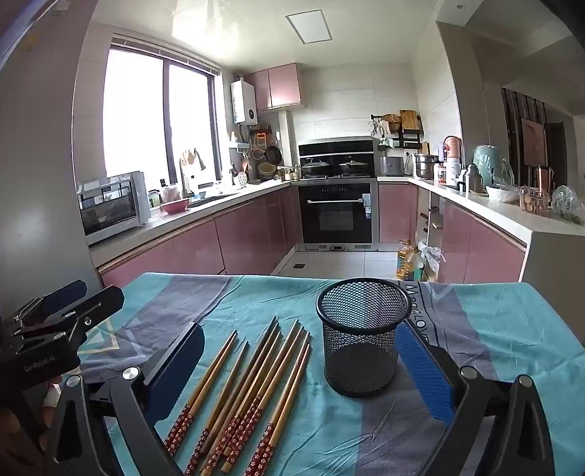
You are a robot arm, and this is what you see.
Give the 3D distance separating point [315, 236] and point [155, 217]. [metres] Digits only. 1.69
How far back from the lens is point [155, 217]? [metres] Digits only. 1.04
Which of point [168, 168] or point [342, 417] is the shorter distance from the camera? point [342, 417]
